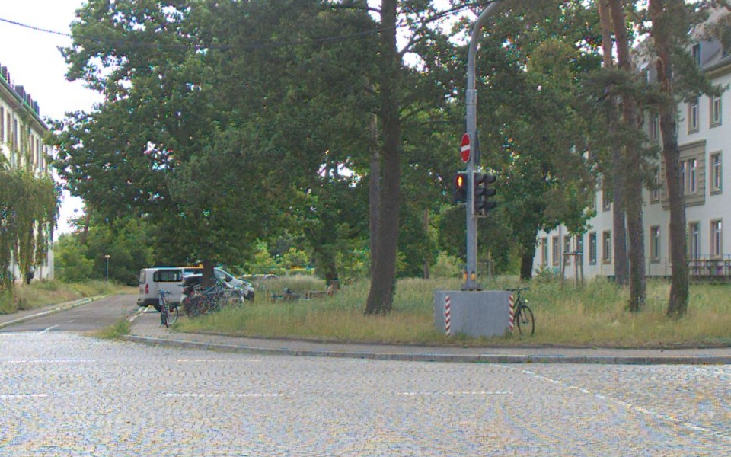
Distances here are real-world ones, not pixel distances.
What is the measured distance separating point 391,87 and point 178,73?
11.5 metres

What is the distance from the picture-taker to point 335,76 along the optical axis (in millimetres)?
29392

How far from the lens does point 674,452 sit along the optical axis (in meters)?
11.1

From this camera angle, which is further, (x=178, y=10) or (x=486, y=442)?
(x=178, y=10)

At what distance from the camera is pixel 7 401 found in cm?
1475

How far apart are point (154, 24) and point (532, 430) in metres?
35.5

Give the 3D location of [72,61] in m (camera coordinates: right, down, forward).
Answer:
(-10.85, -5.91, 45.07)

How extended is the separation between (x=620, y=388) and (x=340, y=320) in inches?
594

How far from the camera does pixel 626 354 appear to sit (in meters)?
23.5

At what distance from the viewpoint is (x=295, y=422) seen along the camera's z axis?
42.1ft

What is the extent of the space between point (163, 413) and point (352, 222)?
183 ft

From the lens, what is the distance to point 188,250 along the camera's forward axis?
148ft

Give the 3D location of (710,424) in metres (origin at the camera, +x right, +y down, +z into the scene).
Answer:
(3.58, 1.95, 13.07)

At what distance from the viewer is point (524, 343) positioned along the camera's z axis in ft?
82.1

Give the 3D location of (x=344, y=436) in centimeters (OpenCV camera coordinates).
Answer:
(-20, 189, 1173)

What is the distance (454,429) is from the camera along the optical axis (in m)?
12.3

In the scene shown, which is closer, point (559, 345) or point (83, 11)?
point (559, 345)

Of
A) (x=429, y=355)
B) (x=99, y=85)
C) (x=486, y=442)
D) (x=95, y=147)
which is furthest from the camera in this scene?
(x=99, y=85)

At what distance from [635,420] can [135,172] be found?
33.8m

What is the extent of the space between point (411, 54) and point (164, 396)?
59.9 ft

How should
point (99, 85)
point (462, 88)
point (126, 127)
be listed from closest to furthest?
point (462, 88), point (126, 127), point (99, 85)

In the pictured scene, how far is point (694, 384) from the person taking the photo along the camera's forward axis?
17787 mm
